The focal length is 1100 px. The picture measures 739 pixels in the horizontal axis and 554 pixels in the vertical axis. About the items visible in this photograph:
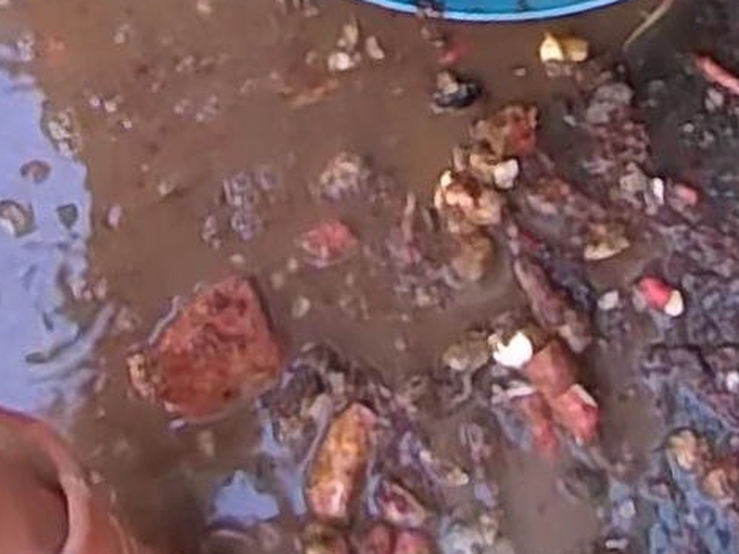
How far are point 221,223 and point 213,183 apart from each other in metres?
0.017

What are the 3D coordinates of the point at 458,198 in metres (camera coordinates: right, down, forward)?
(0.036, -0.031, 0.437)

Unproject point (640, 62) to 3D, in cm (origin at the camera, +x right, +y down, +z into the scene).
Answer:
(11.6, -9.2, 46.3)

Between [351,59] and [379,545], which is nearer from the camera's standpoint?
[379,545]

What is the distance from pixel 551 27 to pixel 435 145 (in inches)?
2.80

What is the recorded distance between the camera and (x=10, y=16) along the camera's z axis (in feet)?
1.549

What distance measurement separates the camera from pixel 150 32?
18.47 inches

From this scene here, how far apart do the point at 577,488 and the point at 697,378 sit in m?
0.063

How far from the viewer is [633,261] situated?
435 mm

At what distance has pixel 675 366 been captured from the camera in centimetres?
42.9

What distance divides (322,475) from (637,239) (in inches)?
6.09

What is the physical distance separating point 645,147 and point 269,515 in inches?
8.26

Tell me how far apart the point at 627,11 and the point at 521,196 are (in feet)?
0.321

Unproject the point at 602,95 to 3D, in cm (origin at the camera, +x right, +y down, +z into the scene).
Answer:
(9.7, -7.6, 45.3)

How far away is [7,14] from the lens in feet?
1.549

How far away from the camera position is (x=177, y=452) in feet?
1.431

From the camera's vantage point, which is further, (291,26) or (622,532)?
(291,26)

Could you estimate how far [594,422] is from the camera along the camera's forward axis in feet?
1.382

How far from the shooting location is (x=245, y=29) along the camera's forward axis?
0.471m

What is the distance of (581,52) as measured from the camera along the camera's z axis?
0.455 m
